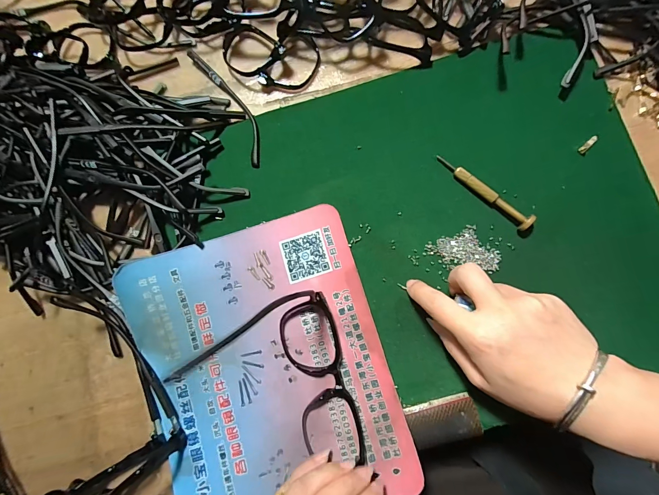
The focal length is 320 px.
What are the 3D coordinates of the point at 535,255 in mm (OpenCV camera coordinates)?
(172, 7, 264)

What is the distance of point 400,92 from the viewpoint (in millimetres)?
290

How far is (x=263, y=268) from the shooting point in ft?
0.912

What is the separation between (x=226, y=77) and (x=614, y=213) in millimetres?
366

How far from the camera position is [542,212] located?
0.878 ft

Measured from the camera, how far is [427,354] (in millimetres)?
260

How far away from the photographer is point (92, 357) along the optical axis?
280 millimetres

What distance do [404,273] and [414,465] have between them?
146mm

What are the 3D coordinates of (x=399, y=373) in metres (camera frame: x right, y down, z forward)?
(0.058, 0.104, 0.260)

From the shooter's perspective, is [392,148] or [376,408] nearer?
[376,408]

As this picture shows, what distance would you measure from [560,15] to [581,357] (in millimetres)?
292

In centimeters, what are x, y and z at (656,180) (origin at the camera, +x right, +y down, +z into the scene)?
(27.6, -5.7, 26.6)

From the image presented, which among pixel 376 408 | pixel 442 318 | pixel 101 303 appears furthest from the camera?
pixel 101 303

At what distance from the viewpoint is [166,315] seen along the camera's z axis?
0.274m

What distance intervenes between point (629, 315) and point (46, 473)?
0.500 metres

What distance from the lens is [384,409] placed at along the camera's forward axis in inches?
9.91

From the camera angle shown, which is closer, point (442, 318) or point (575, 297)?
point (442, 318)

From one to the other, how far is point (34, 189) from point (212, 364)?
222mm

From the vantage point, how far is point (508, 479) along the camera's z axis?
0.312 m

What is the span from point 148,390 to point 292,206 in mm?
198

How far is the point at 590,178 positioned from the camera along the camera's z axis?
0.875 feet

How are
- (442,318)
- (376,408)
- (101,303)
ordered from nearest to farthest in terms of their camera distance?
1. (442,318)
2. (376,408)
3. (101,303)
